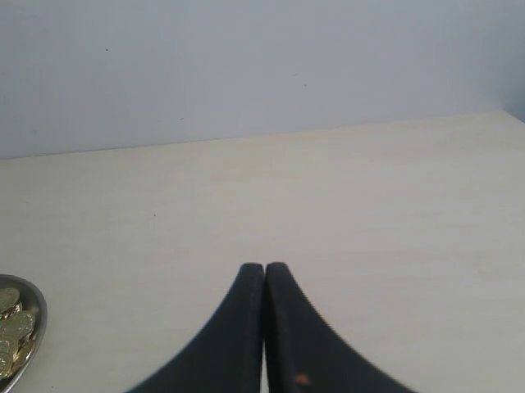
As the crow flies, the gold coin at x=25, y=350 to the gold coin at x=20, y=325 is 34 mm.
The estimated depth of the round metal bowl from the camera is 382 mm.
